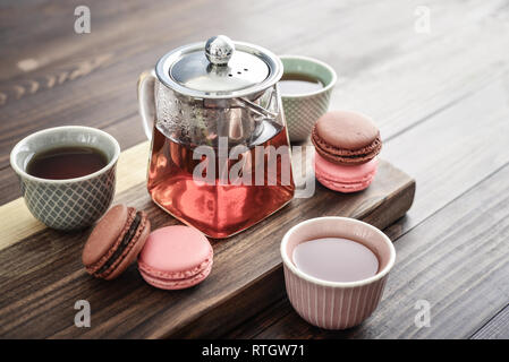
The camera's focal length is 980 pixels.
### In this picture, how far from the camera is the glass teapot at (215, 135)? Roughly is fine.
611 mm

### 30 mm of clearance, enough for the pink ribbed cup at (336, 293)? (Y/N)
N

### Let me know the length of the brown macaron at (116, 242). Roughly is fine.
47 mm

